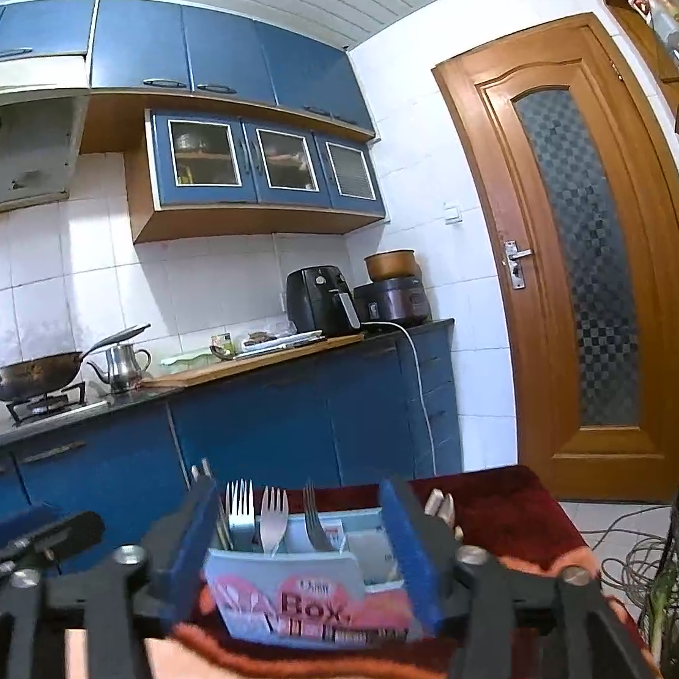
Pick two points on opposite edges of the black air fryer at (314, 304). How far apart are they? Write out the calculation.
Real size ≈ 26.0 cm
Endpoints: (286, 311), (351, 295)
Apparent size = sqrt((351 - 286)^2 + (311 - 295)^2) = 67 px
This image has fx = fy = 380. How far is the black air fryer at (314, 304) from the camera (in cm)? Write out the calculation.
Distance from the camera = focal length * real size / apparent size = 380 * 26.0 / 67 = 147.5 cm
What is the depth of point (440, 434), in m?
1.514
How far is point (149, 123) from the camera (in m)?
0.941
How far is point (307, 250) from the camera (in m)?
1.709
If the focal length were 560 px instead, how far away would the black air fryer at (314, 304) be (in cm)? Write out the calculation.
Distance from the camera = focal length * real size / apparent size = 560 * 26.0 / 67 = 217.3 cm
